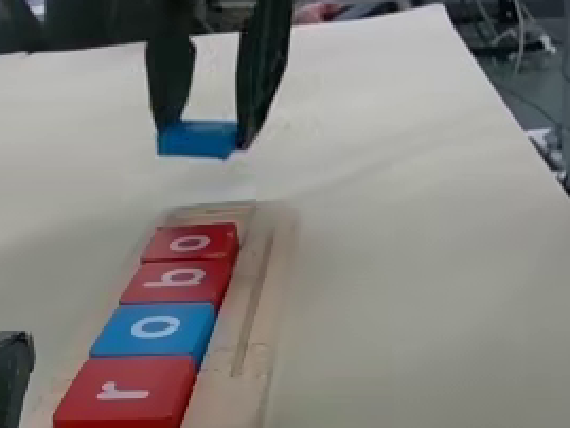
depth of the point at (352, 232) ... 0.346 m.
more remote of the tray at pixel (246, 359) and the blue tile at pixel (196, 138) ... The blue tile.
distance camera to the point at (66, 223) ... 0.390 m.
